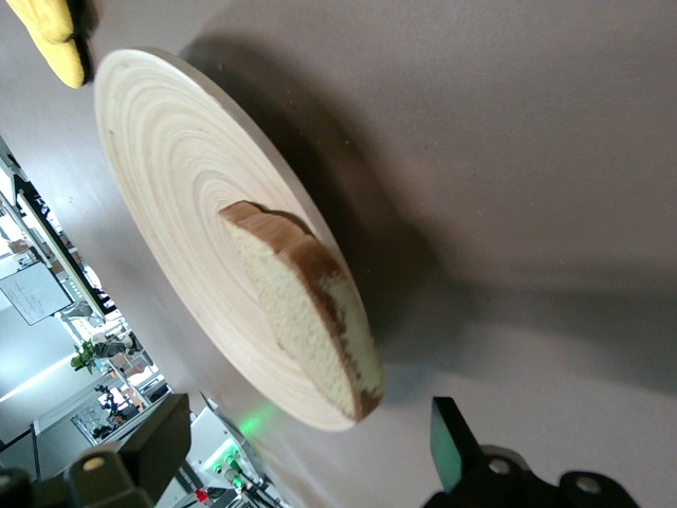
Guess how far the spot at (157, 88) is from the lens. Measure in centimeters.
The depth is 24.0 centimeters.
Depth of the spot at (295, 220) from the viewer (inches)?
Estimated at 8.4 inches.
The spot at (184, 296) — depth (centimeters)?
41.7 centimeters, roughly.
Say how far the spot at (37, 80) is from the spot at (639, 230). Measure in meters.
The distance is about 0.721 meters.
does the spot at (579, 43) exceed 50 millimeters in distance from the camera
yes
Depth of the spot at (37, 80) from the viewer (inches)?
About 22.4 inches from the camera.
